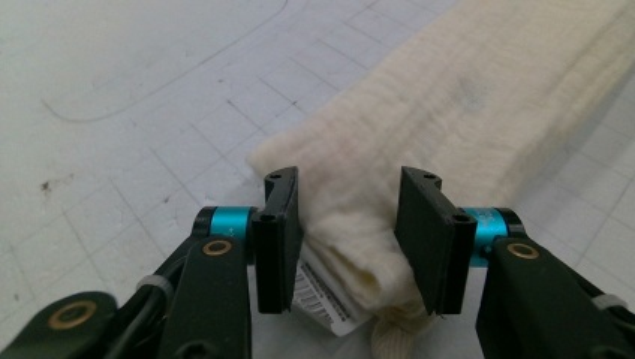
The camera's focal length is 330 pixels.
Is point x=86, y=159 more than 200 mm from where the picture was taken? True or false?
False
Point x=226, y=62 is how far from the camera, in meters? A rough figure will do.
0.16 m
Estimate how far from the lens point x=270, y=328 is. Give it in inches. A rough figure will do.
4 in
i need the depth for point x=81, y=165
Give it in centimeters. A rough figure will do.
14 cm
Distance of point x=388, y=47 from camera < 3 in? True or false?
False
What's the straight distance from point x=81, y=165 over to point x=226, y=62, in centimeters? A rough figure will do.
8 cm
